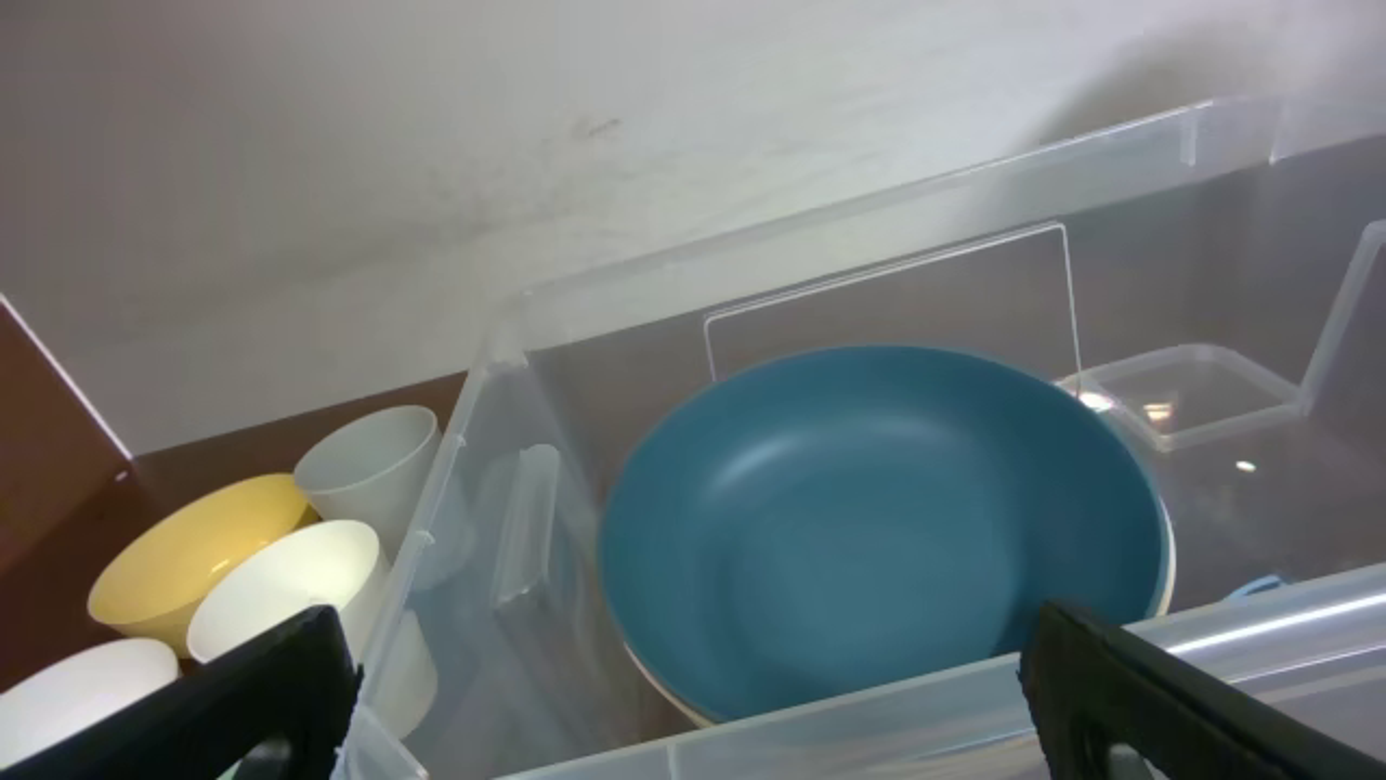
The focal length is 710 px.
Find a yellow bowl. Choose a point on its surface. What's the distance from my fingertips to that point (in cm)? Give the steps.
Where the fingertips would meet: at (688, 641), depth ≈ 9.5 cm
Yellow bowl: at (152, 588), depth ≈ 40.2 cm
Forward = object depth - fingertip depth = 40.2 - 9.5 = 30.7 cm
Right of the fingertips ≈ -31.3 cm
Down from the fingertips ≈ 8.0 cm
Straight-line distance = √(forward² + right² + down²) = √(30.7² + (-31.3)² + 8.0²) = 44.6 cm
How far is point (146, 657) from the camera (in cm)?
33.4
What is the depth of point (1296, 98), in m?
0.31
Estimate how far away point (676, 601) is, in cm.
27.6
